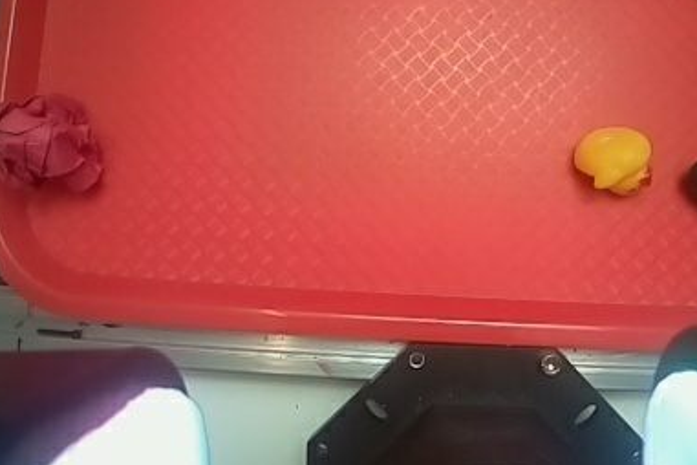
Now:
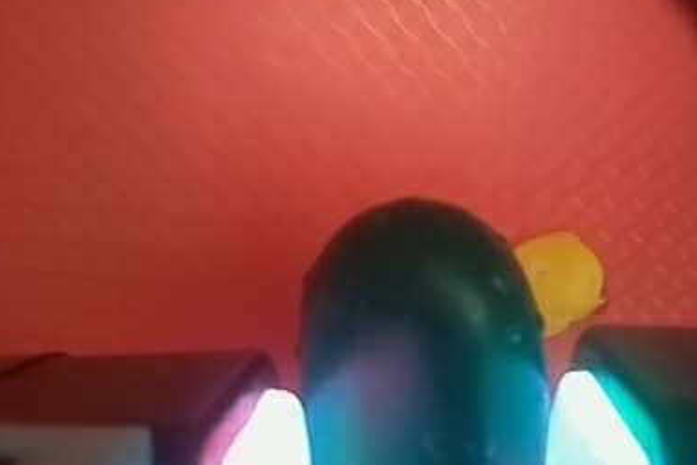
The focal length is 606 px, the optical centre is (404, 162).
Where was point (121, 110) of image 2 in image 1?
[320, 55]
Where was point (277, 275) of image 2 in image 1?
[420, 163]
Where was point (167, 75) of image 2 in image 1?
[350, 32]
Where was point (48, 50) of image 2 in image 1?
[275, 18]
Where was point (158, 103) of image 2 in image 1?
[344, 49]
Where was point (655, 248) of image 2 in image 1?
[690, 141]
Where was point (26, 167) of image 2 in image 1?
[257, 92]
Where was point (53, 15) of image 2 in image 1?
out of view
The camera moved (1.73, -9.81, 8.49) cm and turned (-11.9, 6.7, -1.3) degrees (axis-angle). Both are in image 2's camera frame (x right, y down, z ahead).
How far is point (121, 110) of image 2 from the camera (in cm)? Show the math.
Match in image 1: (320, 55)
Lens distortion: small
Corrected for the turn = (320, 55) rotated by (11.9, -6.7, 1.3) degrees = (242, -89)
Parallax in y = -89 - 110 = -199 px
Pixels from centre = -89 - 162 = -251 px
Depth = (focal length * move down - pixels from centre * move ahead) / parallax = (606 * (-9.81) - (-251) * 8.49) / (-199) = (-5944.86 - (-2130.99)) / (-199) = -3813.87 / (-199) = 19.2 cm
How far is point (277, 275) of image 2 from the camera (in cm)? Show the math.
Match in image 1: (420, 163)
Lens distortion: small
Corrected for the turn = (420, 163) rotated by (11.9, -6.7, 1.3) degrees = (350, 35)
Parallax in y = 35 - 275 = -240 px
Pixels from centre = 35 - 162 = -127 px
Depth = (focal length * move down - pixels from centre * move ahead) / parallax = (606 * (-9.81) - (-127) * 8.49) / (-240) = (-5944.86 - (-1078.23)) / (-240) = -4866.63 / (-240) = 20.3 cm
